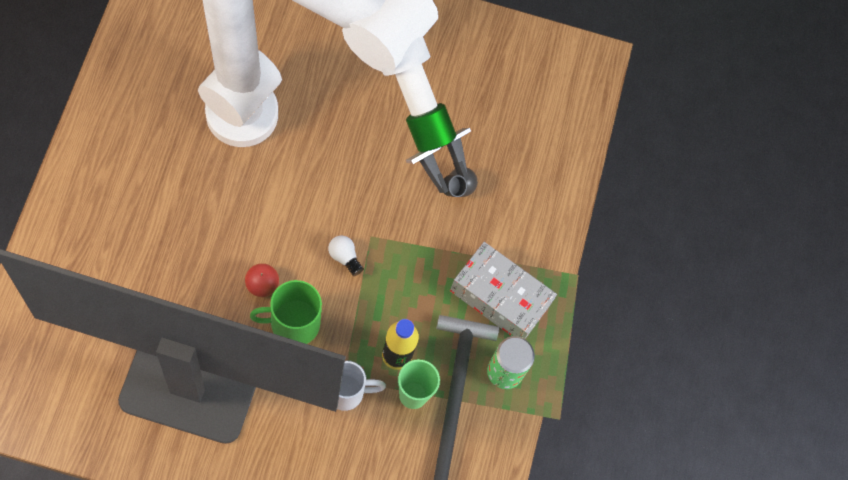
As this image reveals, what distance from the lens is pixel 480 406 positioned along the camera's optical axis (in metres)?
2.37

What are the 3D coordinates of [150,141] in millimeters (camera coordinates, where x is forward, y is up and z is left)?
(2489, 184, 512)

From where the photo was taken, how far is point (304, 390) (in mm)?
2131

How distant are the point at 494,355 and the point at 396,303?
22.2 cm

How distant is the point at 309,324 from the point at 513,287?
0.38 metres

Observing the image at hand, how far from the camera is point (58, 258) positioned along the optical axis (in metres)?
2.39

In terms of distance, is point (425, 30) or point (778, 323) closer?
point (425, 30)

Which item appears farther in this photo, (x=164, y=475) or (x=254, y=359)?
(x=164, y=475)

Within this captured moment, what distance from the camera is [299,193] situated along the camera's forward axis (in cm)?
248.2

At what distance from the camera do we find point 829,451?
3.31m

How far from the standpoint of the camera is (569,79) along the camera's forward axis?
262.1 centimetres

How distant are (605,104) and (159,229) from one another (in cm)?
89.3

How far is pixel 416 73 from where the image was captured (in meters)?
2.08

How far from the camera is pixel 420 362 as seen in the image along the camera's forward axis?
2.28 m

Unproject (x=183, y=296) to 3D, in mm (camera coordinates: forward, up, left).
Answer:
(2391, -102, 432)

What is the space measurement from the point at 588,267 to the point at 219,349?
1.56 metres

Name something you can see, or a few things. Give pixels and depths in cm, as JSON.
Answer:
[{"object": "mug", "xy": [355, 386], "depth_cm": 236.0}, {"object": "cap", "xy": [455, 185], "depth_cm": 216.8}]

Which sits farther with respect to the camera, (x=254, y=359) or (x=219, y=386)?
(x=219, y=386)
